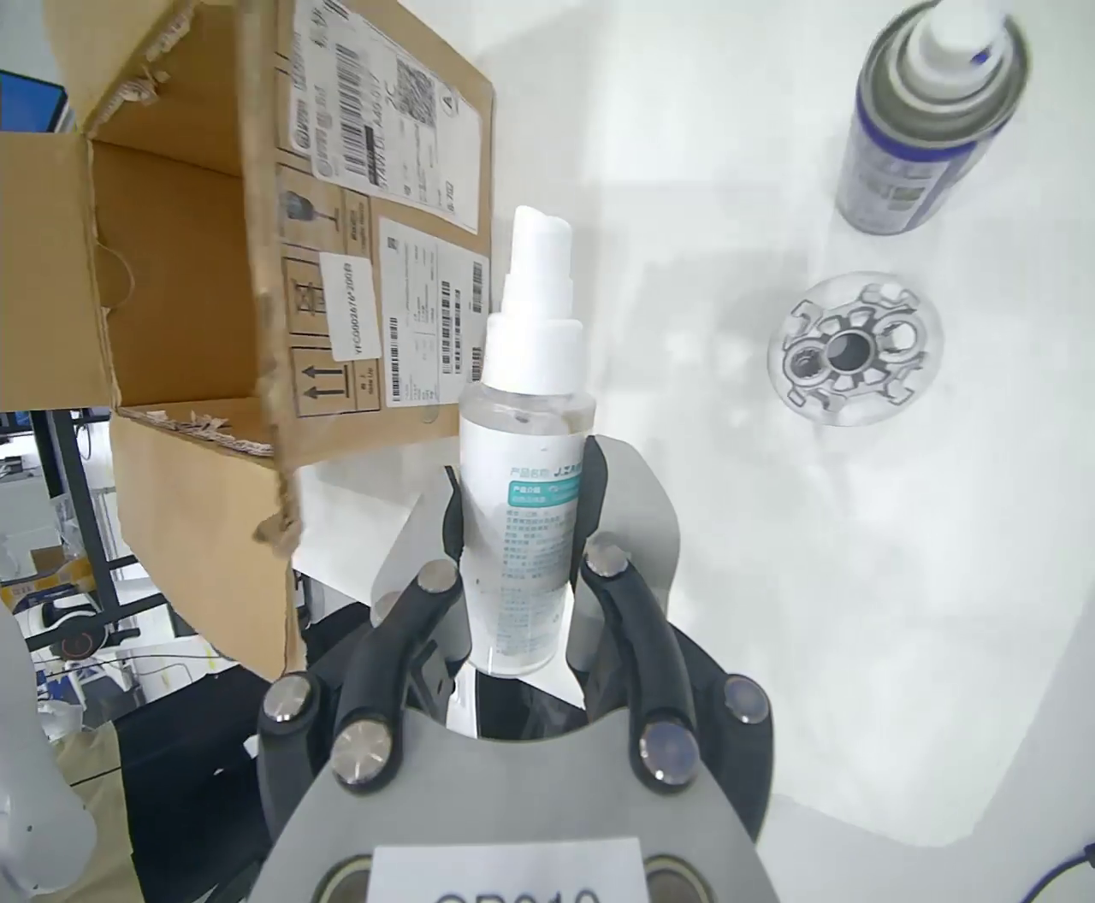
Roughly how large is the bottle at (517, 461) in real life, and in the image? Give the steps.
Physical span ≈ 12.9 cm
Endpoints: (486, 672), (555, 217)
Span in the image = √((555 - 486)² + (672 - 217)²) = 460 px
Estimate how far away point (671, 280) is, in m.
0.246
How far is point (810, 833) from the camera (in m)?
0.246
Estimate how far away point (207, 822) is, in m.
0.650
